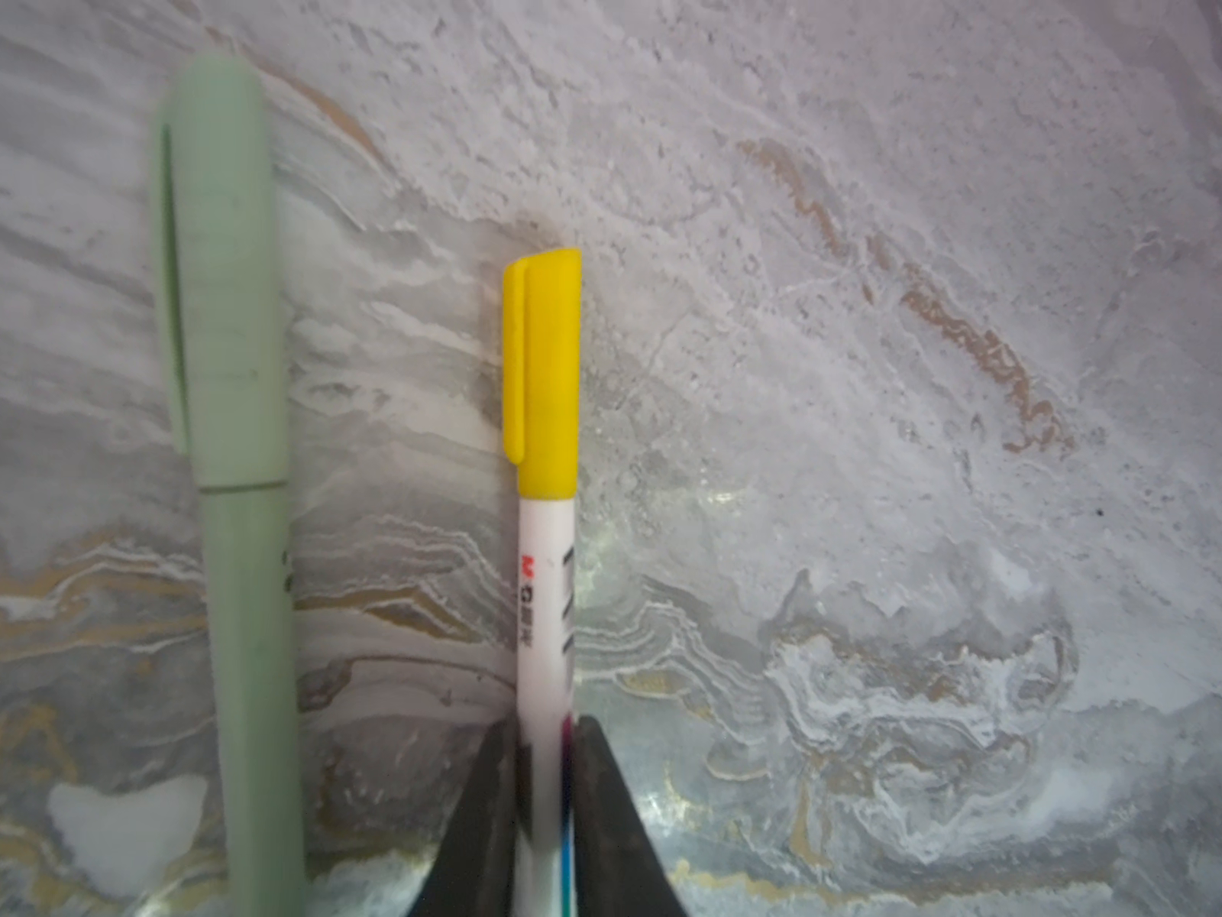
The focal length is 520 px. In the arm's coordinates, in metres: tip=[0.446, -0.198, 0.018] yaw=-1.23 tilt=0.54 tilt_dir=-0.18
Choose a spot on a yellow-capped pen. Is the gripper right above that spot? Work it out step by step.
Yellow-capped pen: at (544, 278)
Going straight down, the gripper lands at: (541, 747)
Error right in the image ≈ -0.002 m
Error up in the image ≈ 0.078 m
Image right, in the arm's axes = (cos(yaw), sin(yaw)) = (cos(-1.23), sin(-1.23)) = (0.334, -0.942)
Image up, in the arm's axes = (-sin(yaw), cos(yaw)) = (0.942, 0.334)
Move = error right × image right + error up × image up = -0.002 × (0.334, -0.942) + 0.078 × (0.942, 0.334) = (0.073, 0.028) m
New position = tip + move = (0.446, -0.198) + (0.073, 0.028) = (0.519, -0.170) m
Length of the move = √(0.073² + 0.028²) = 0.078 m
Lined up (within 0.02 m)? 0.078 ≥ 0.02, so no
